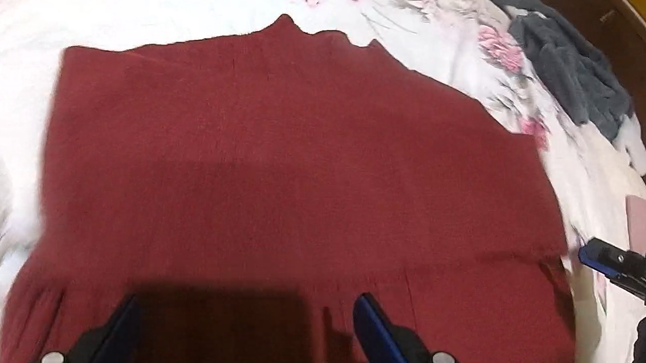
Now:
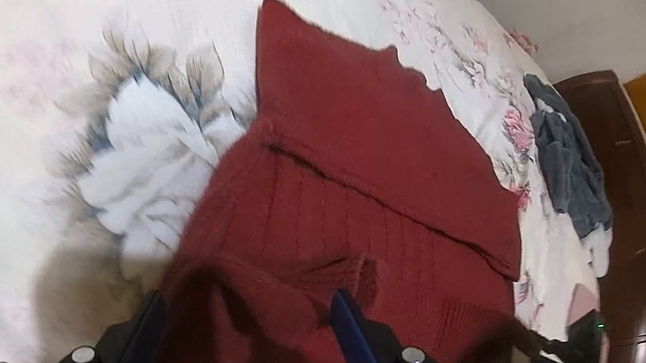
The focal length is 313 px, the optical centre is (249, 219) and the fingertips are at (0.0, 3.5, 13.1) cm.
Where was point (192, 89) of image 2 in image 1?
out of view
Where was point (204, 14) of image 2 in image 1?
[0, 120]
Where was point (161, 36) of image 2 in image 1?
out of view
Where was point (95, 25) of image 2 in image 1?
out of view
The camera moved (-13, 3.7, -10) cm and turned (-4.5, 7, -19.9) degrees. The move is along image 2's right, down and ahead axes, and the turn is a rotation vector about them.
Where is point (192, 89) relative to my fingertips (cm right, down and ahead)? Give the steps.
In image 1: out of view, so can't triangulate
Depth: about 21.3 cm
Right of the camera: about -4.2 cm
Down from the camera: about -9.5 cm
Offset = (right, down, depth) - fingertips = (-4.2, -9.5, 21.3) - (0.0, 3.5, 13.1) = (-4.2, -13.0, 8.2) cm
If I closed now, would that point be between the fingertips? no
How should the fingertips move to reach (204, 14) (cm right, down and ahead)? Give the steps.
In image 1: (0, 120)
Lens distortion: too large to triangulate
Depth: about 23.9 cm
Right of the camera: about -4.1 cm
Down from the camera: about -18.8 cm
Offset = (right, down, depth) - fingertips = (-4.1, -18.8, 23.9) - (0.0, 3.5, 13.1) = (-4.1, -22.3, 10.8) cm
If I closed now, would that point be between the fingertips? no
